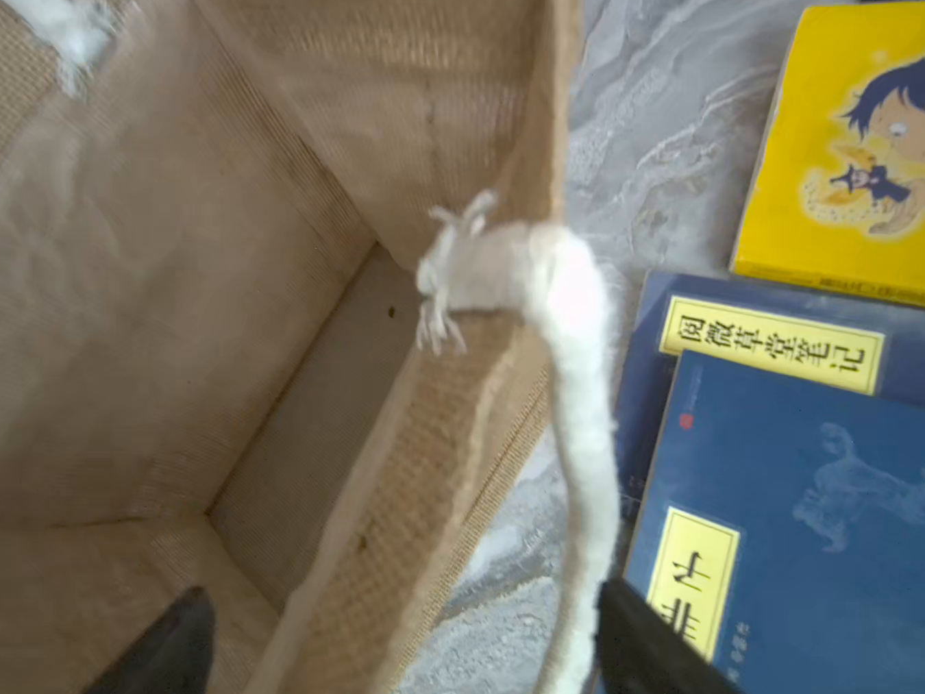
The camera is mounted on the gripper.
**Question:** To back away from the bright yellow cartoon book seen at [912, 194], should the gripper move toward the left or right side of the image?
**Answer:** Left.

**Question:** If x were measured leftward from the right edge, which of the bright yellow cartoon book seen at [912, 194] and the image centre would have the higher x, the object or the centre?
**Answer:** The centre.

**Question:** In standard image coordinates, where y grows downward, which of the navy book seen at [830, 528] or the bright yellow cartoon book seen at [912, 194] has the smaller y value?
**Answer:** The bright yellow cartoon book.

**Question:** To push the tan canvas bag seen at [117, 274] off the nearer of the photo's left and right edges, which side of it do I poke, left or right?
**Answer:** Right.

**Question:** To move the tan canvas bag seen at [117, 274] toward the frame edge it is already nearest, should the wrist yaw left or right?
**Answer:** Right.

